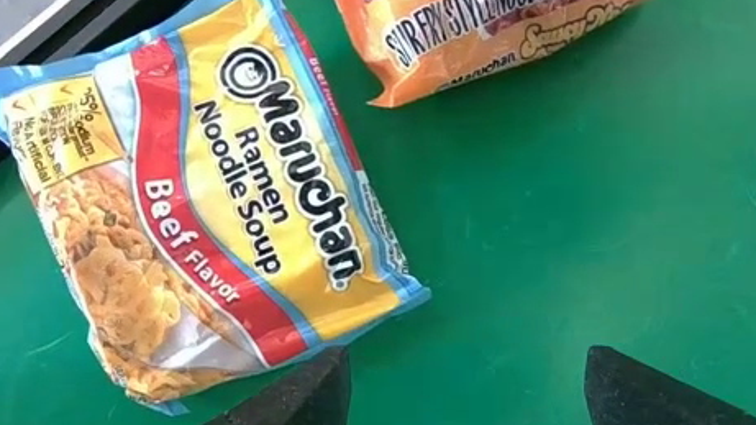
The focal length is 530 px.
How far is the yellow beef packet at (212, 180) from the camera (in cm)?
18.3
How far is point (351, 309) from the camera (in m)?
0.195
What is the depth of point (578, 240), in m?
0.217
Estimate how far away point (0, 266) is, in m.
0.211
